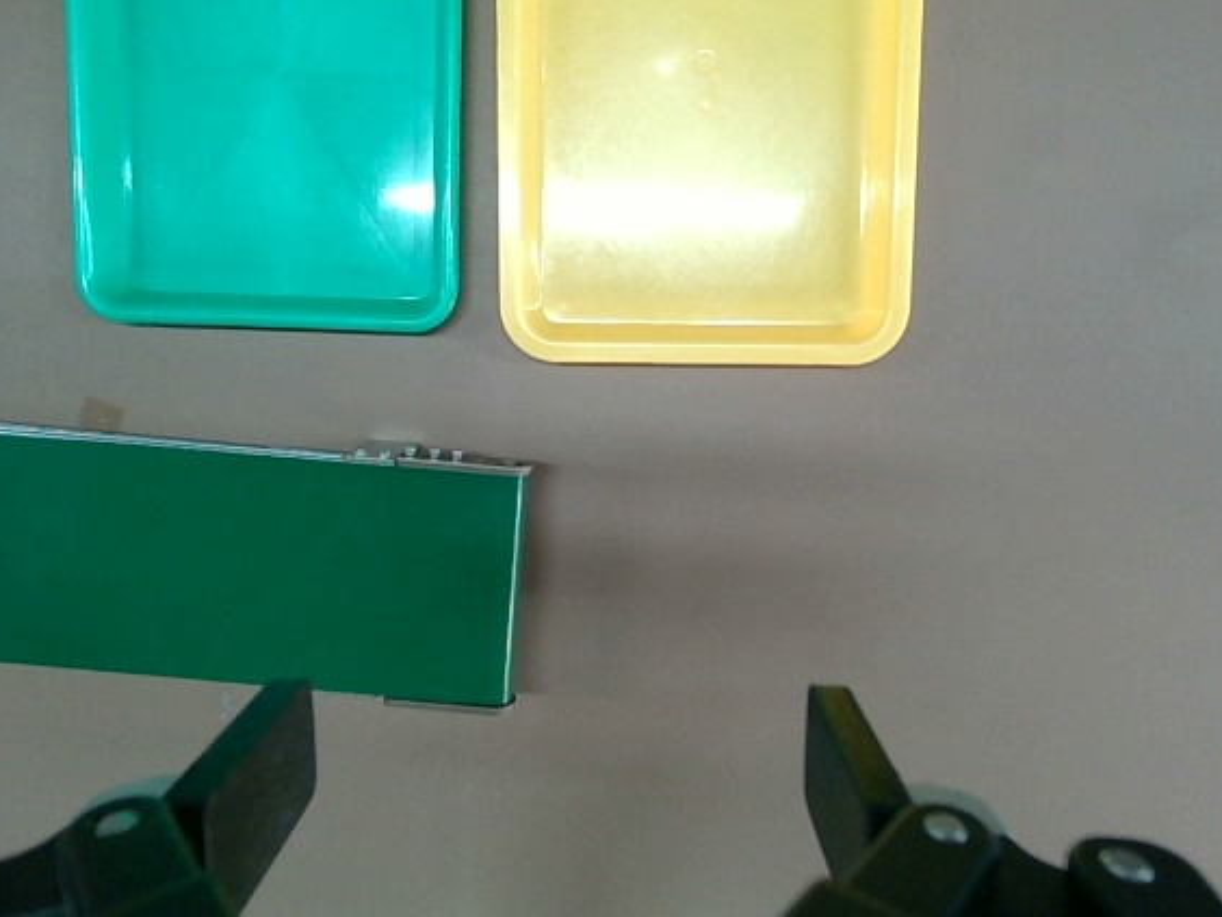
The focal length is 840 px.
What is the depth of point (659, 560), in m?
0.592
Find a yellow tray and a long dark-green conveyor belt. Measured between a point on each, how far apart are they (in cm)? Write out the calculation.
Yellow tray: at (705, 118), depth ~ 55.5 cm
Long dark-green conveyor belt: at (187, 560), depth ~ 52.2 cm
Difference in the image plane ~ 43.5 cm
Depth difference = 55.5 - 52.2 = 3.3 cm
Distance = sqrt(difference in the image plane**2 + depth difference**2) = sqrt(43.5**2 + 3.3**2) = 43.6 cm
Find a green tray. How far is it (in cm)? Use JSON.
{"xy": [267, 94], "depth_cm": 55.8}
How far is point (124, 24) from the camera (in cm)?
55.4
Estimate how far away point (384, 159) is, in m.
0.561
